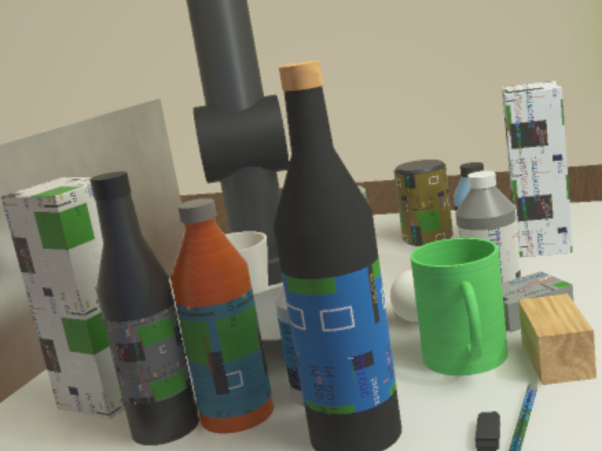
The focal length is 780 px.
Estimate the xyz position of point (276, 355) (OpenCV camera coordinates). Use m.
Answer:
(-0.023, 0.128, 0.777)

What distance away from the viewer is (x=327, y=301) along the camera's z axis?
57.3 centimetres

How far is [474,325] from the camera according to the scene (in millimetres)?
654

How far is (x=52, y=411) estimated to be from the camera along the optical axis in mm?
779

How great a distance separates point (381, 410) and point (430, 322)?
5.17 inches

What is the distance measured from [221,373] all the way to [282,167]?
1.389 feet

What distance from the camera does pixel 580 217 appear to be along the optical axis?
1106mm

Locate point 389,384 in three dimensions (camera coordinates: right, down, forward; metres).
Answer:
(0.069, 0.124, 0.609)

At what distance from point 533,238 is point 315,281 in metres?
0.495

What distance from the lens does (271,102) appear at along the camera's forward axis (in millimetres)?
1019

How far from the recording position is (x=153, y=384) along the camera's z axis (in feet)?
2.187

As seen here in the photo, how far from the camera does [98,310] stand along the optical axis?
0.728 metres

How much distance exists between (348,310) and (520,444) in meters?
0.164

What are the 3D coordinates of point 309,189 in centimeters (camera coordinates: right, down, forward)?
(0.7, -2.6, 56.4)

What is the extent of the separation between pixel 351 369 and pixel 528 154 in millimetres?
476

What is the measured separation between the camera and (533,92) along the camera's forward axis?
925 millimetres

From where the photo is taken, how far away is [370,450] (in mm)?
605
